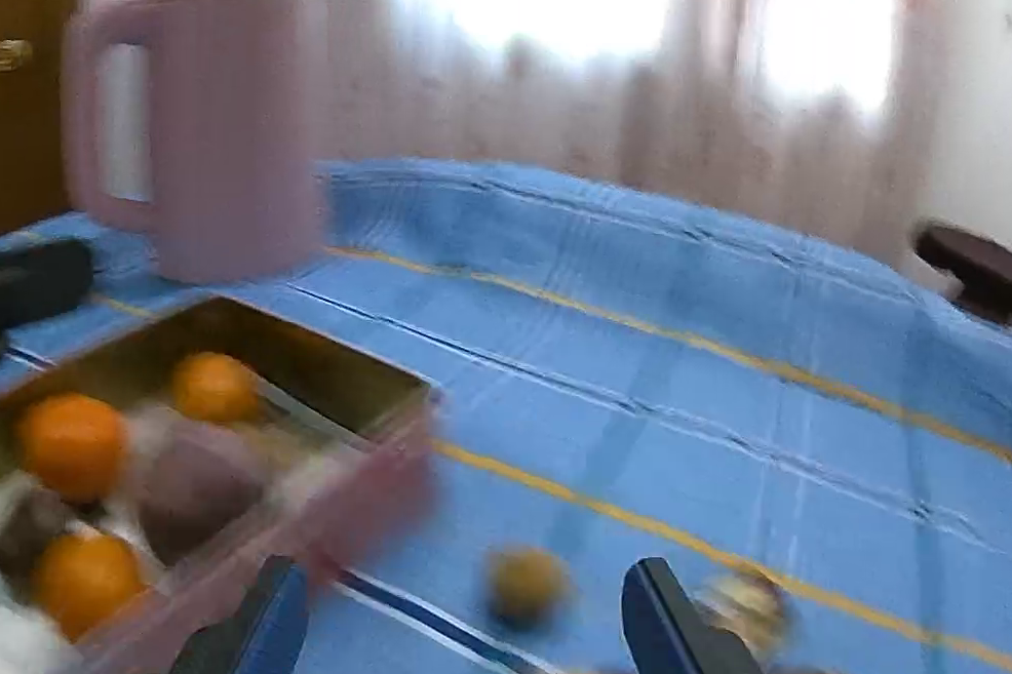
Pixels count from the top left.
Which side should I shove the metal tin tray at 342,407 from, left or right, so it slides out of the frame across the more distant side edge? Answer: left
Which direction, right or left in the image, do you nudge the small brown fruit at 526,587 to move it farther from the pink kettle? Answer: right
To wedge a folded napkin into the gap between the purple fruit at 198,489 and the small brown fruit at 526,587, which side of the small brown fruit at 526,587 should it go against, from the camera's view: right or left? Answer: left
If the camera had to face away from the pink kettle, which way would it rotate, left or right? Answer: right
